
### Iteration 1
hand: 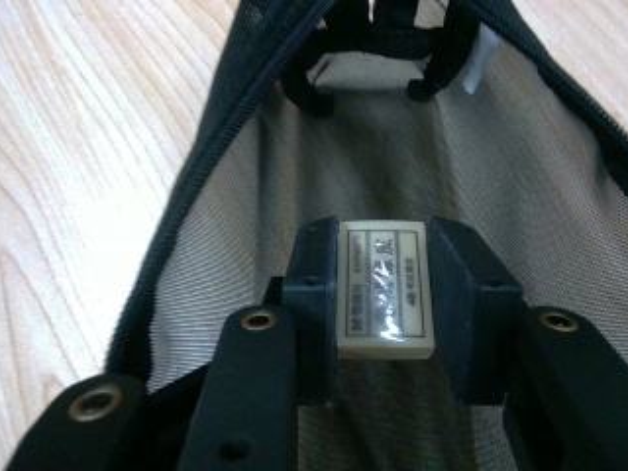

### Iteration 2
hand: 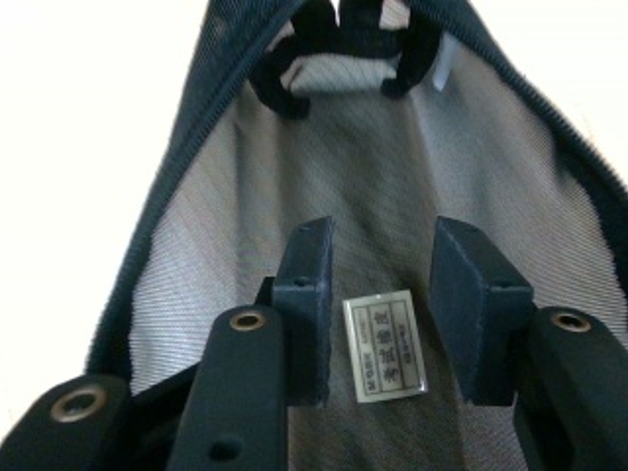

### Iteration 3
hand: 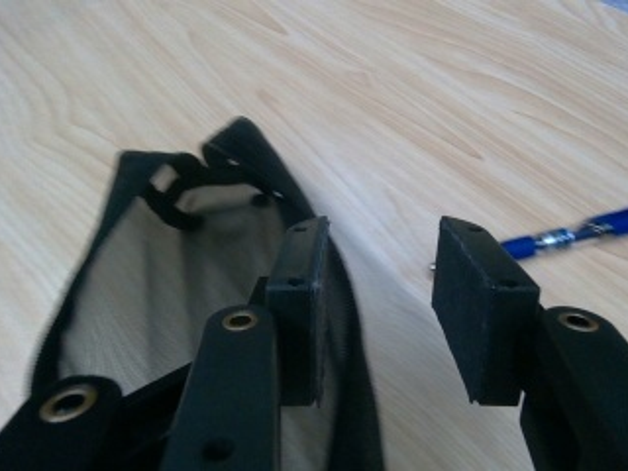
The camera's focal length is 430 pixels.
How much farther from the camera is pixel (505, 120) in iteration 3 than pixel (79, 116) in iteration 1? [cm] 8.9 cm
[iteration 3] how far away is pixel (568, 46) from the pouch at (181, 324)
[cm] 31.8 cm
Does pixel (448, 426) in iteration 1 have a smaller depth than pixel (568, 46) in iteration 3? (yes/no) yes
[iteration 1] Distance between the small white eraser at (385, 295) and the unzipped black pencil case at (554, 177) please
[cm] 10.1 cm
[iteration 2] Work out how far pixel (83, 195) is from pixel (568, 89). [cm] 19.5 cm
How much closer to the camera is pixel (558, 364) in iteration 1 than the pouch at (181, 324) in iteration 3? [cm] 15.9 cm
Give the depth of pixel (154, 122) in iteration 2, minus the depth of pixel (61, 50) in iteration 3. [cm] -16.0 cm
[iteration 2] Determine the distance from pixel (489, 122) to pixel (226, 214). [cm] 10.5 cm
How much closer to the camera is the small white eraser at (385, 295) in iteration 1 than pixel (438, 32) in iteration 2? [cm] 3.4 cm
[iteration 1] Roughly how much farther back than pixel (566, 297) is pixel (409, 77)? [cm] 2.7 cm
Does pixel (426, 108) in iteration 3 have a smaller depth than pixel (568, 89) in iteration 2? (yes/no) no
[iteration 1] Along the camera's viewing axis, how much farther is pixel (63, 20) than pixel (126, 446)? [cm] 13.5 cm
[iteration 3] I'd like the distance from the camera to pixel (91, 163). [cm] 27.5 cm
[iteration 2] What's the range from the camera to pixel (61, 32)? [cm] 19.1 cm
